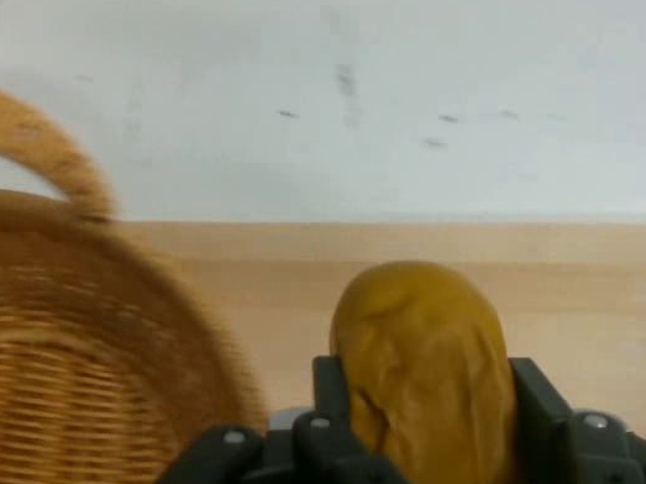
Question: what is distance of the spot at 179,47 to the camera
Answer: Roughly 417 millimeters

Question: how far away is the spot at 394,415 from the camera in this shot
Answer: Roughly 157 millimeters

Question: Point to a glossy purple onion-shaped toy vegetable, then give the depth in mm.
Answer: The camera can't see the glossy purple onion-shaped toy vegetable from here.

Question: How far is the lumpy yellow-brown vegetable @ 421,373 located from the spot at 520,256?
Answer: Roughly 201 millimeters

